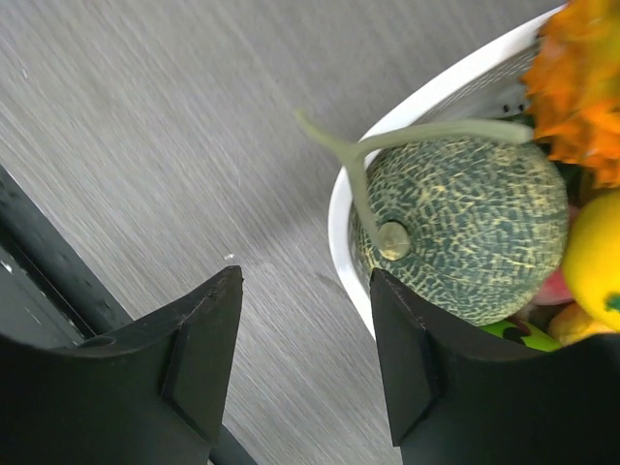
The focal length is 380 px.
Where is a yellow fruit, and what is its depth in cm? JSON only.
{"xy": [591, 262], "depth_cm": 18.1}
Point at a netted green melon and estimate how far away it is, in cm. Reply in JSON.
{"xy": [461, 208], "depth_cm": 17.6}
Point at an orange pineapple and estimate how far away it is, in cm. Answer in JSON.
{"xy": [572, 81], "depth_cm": 14.5}
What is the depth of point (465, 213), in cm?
17.6
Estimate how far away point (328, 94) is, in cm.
27.7
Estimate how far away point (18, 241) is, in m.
0.298
